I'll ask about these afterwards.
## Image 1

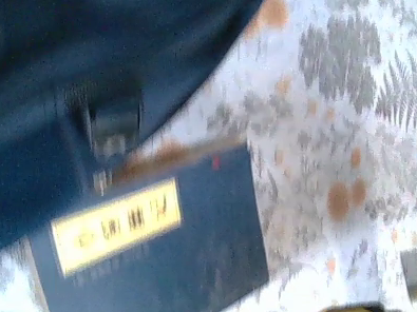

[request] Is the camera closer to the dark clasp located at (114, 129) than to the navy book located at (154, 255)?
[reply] yes
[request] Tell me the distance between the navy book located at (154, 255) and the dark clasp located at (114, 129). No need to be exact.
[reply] Roughly 11 centimetres.
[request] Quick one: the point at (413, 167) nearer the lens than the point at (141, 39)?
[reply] no
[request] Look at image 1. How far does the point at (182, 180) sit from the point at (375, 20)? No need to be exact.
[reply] approx 33 centimetres
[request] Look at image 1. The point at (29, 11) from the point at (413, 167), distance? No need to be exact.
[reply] It's about 54 centimetres.
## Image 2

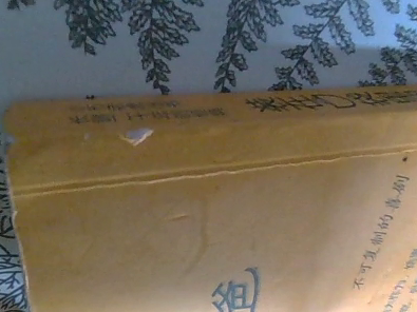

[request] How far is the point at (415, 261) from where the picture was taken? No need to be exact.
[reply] Estimated at 10 centimetres.
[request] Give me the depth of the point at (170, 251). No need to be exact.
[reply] 7 centimetres, roughly.
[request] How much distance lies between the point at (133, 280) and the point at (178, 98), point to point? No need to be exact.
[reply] The distance is about 3 centimetres.
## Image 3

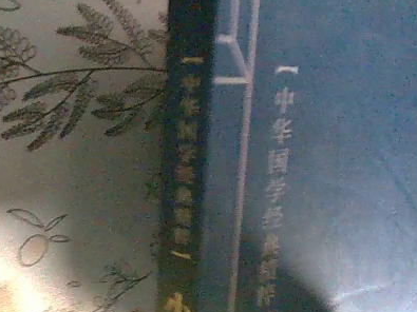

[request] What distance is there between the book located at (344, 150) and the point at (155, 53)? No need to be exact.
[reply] roughly 7 centimetres
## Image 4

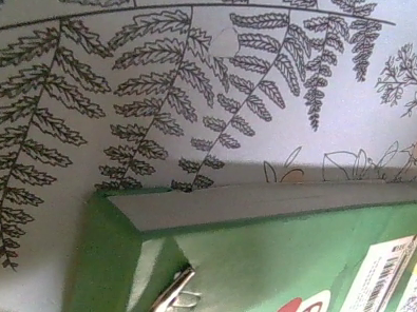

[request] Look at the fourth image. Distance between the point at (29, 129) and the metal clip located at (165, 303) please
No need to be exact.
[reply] Around 4 centimetres.
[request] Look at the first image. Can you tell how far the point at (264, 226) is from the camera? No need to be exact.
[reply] 36 centimetres, roughly.
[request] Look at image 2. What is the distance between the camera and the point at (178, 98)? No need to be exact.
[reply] 7 centimetres, roughly.
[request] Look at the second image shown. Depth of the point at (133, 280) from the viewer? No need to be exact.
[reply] The camera is 7 centimetres from the point at (133, 280).
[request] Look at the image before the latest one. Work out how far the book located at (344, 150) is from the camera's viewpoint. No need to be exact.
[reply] Looks like 8 centimetres.
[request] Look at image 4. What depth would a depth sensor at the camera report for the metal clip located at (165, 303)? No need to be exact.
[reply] It's 7 centimetres away.
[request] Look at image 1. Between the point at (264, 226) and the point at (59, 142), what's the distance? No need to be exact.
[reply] They're about 23 centimetres apart.
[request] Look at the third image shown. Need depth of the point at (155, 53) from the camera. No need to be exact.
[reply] Around 12 centimetres.
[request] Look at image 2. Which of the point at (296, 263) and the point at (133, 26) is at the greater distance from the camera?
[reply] The point at (296, 263) is the farther one.
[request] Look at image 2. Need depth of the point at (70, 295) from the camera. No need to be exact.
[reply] It's about 7 centimetres away.
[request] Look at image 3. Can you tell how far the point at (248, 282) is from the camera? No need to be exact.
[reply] Roughly 8 centimetres.
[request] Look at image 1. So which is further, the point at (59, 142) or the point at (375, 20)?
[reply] My answer is the point at (375, 20).
